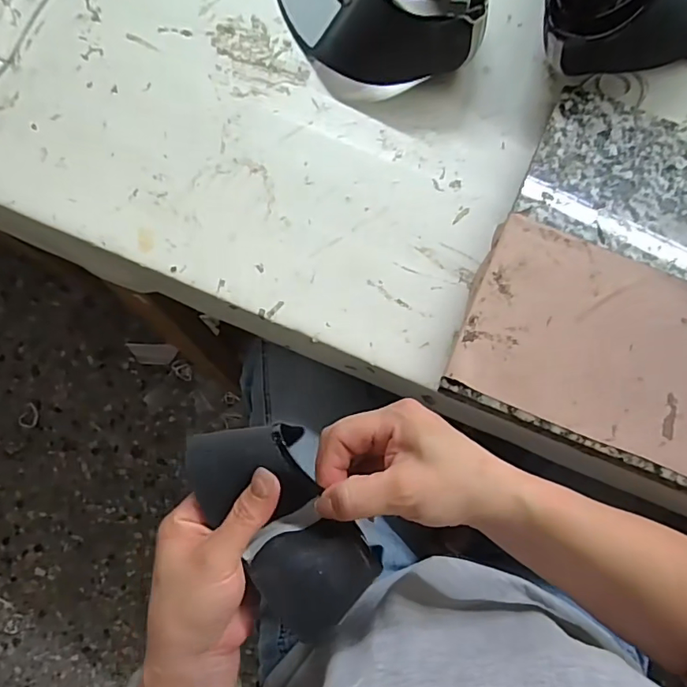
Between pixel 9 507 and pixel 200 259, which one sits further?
pixel 9 507

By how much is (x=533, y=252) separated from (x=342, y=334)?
16.6 cm

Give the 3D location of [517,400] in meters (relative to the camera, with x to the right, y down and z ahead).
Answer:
(0.135, 0.047, 0.388)

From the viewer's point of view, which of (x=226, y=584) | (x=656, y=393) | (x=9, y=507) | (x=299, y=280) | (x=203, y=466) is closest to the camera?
(x=226, y=584)

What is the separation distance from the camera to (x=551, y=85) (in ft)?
1.604

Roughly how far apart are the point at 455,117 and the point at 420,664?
0.440m

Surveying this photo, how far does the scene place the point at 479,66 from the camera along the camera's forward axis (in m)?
0.499

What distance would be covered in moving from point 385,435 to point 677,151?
356 millimetres

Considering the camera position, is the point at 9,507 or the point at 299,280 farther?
the point at 9,507

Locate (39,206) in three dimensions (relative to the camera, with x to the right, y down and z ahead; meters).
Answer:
(-0.257, -0.109, 0.484)

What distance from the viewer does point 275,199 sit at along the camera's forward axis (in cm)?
47.7

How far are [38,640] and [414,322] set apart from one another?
3.683 ft

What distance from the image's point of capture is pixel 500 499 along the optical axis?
0.908ft

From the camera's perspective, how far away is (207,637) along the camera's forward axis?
0.268 meters

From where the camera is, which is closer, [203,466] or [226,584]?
[226,584]

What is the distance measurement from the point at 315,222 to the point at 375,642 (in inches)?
13.23

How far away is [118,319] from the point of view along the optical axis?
1210 millimetres

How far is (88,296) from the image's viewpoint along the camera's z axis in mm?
1235

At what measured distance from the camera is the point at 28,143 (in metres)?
0.504

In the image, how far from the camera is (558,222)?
0.427 metres

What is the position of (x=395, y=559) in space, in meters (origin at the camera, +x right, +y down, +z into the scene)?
(0.055, 0.226, 0.501)

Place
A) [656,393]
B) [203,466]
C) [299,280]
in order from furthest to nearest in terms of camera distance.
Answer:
[299,280], [656,393], [203,466]

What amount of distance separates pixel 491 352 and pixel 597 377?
3.30 inches
